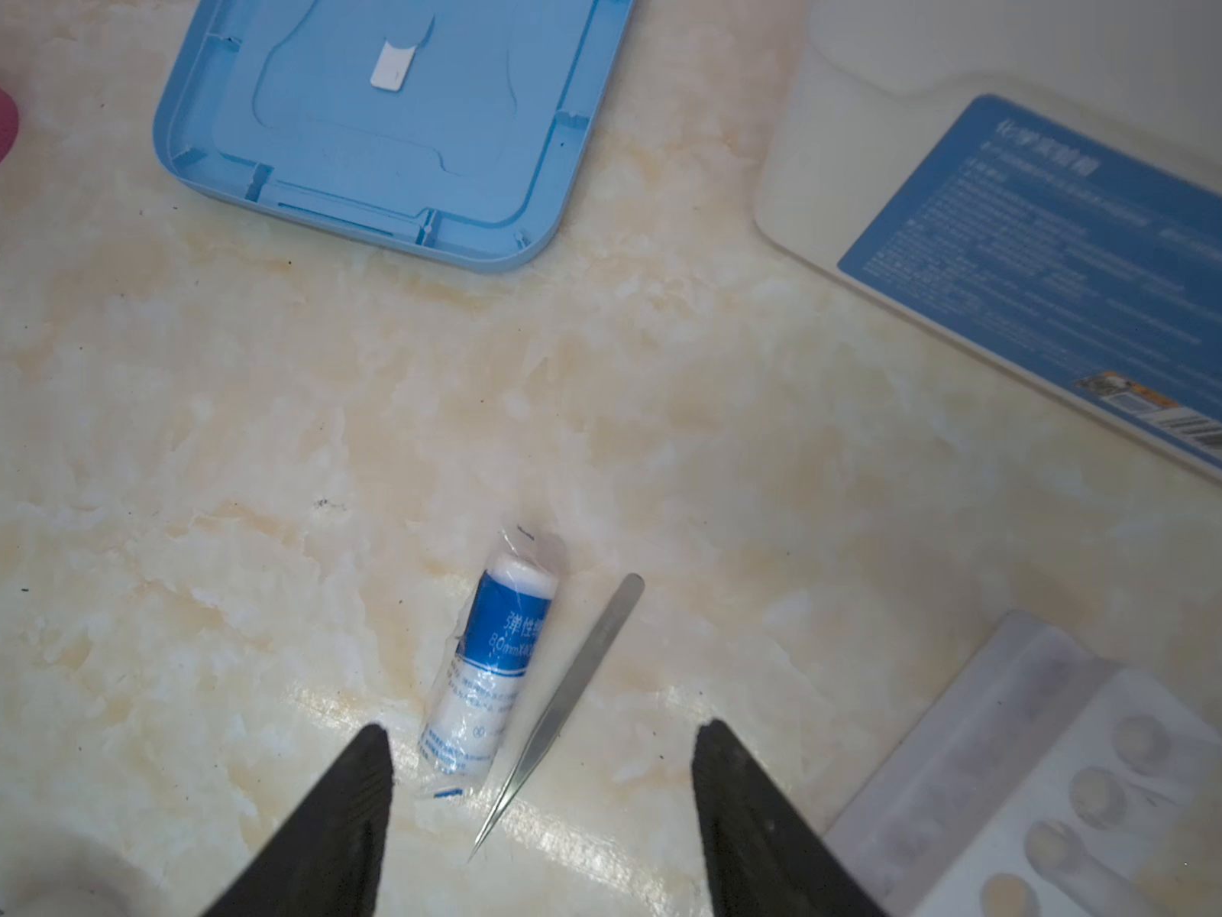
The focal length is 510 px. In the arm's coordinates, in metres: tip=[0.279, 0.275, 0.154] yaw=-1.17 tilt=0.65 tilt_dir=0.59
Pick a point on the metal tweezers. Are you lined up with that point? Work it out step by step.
Metal tweezers: at (564, 698)
Spot straight below the gripper: (576, 632)
Gap right in the image: about -0.006 m
Gap up in the image: about -0.026 m
Image right, in the arm's axes = (cos(yaw), sin(yaw)) = (cos(-1.17), sin(-1.17)) = (0.390, -0.921)
Image up, in the arm's axes = (-sin(yaw), cos(yaw)) = (0.921, 0.390)
Move = gap right * image right + gap up * image up = -0.006 * (0.390, -0.921) + (-0.026) * (0.921, 0.390) = (-0.026, -0.005) m
New position = tip + move = (0.279, 0.275) + (-0.026, -0.005) = (0.253, 0.270) m
Length of the move = sqrt((-0.026)^2 + (-0.005)^2) = 0.026 m
Lined up (within 0.02 m)? 0.026 >= 0.02, so no
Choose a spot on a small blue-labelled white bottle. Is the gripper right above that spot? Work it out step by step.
Small blue-labelled white bottle: at (499, 659)
Spot straight below the gripper: (576, 632)
Gap right in the image: about -0.031 m
Gap up in the image: about -0.006 m
Image right, in the arm's axes = (cos(yaw), sin(yaw)) = (cos(-1.17), sin(-1.17)) = (0.390, -0.921)
Image up, in the arm's axes = (-sin(yaw), cos(yaw)) = (0.921, 0.390)
Move = gap right * image right + gap up * image up = -0.031 * (0.390, -0.921) + (-0.006) * (0.921, 0.390) = (-0.018, 0.026) m
New position = tip + move = (0.279, 0.275) + (-0.018, 0.026) = (0.261, 0.301) m
Length of the move = sqrt((-0.018)^2 + 0.026^2) = 0.032 m
Lined up (within 0.02 m)? 0.032 >= 0.02, so no
